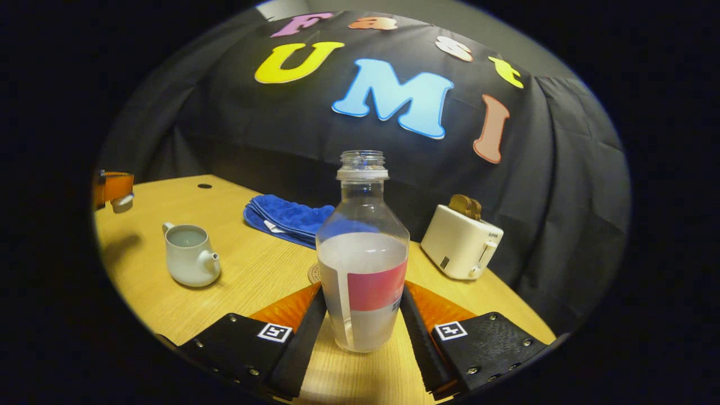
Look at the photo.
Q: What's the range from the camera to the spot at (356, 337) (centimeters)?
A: about 9.0 cm
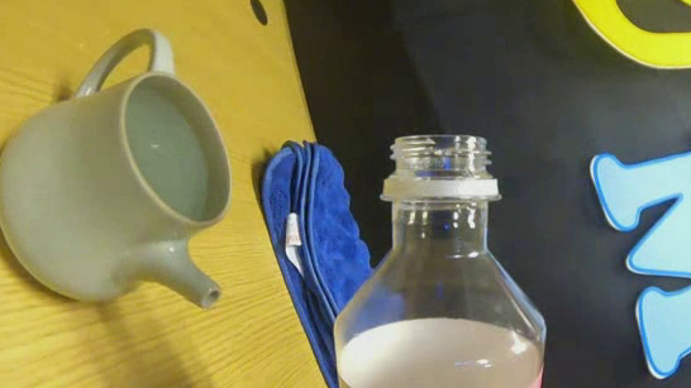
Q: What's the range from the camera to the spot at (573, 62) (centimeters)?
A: about 40.0 cm
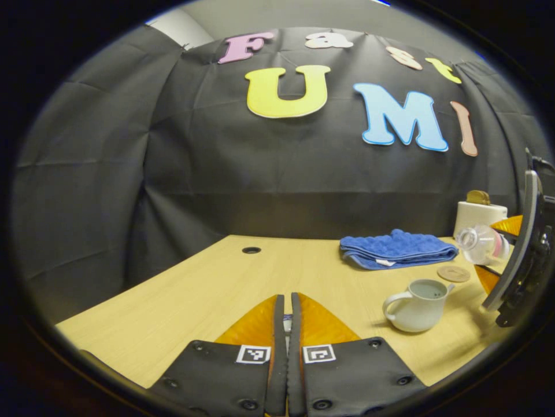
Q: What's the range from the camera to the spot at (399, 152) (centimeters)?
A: about 52.9 cm
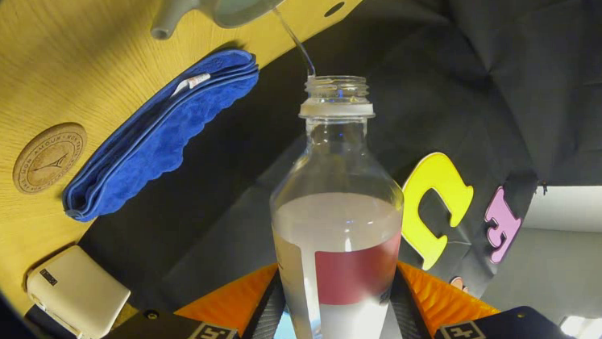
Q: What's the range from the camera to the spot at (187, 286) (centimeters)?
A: about 34.9 cm
